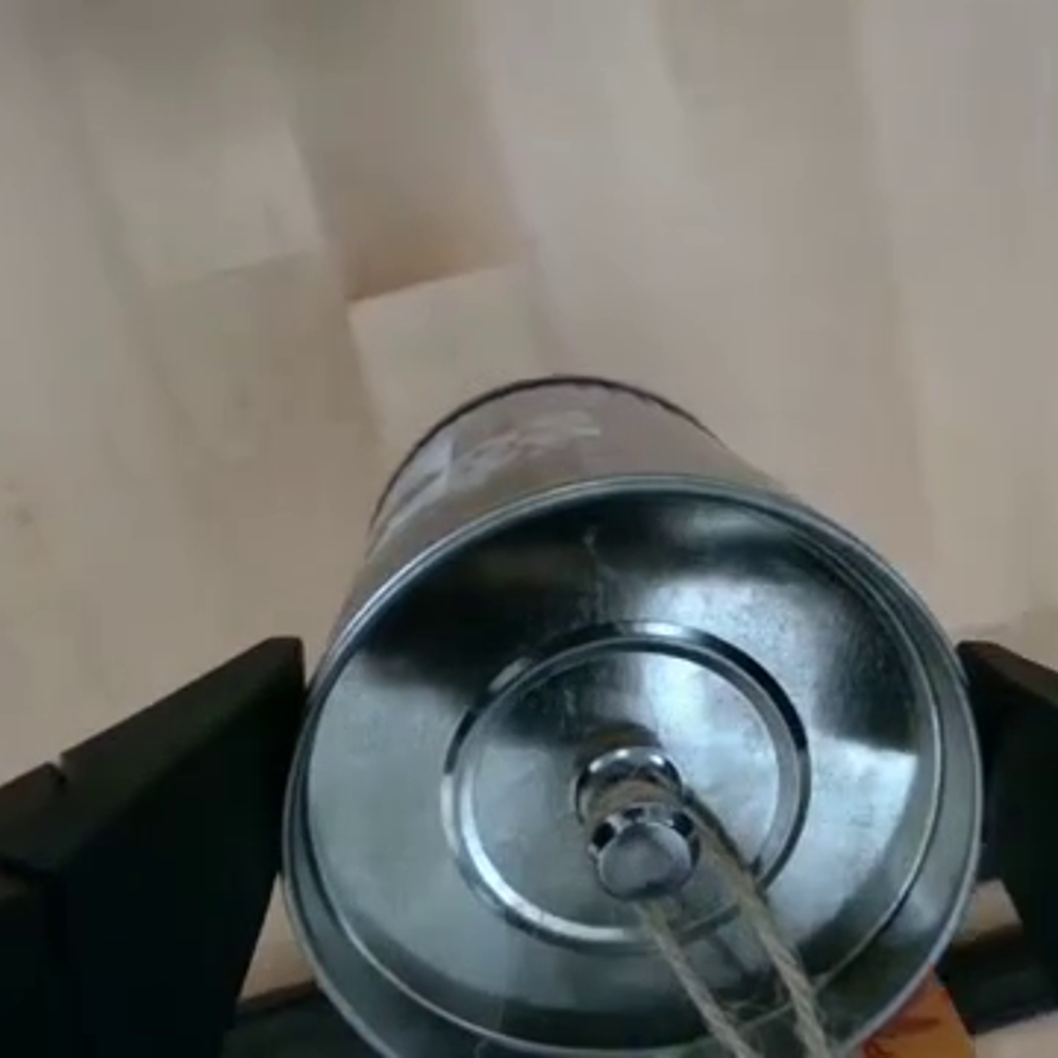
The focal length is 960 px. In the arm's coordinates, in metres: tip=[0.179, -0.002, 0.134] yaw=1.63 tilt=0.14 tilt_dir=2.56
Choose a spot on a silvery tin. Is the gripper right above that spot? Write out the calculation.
Silvery tin: pixel (624, 794)
Where the gripper would land: (643, 693)
Gap right in the image ≈ -0.004 m
Gap up in the image ≈ -0.003 m
Image right, in the arm's axes = (cos(yaw), sin(yaw)) = (cos(1.63), sin(1.63)) = (-0.059, 0.998)
Image up, in the arm's axes = (-sin(yaw), cos(yaw)) = (-0.998, -0.059)
Move = gap right × image right + gap up × image up = -0.004 × (-0.059, 0.998) + (-0.003) × (-0.998, -0.059) = (0.003, -0.004) m
New position = tip + move = (0.179, -0.002) + (0.003, -0.004) = (0.182, -0.006) m
Length of the move = √(0.003² + (-0.004)²) = 0.005 m
Lined up (within 0.02 m)? 0.005 < 0.02, so yes
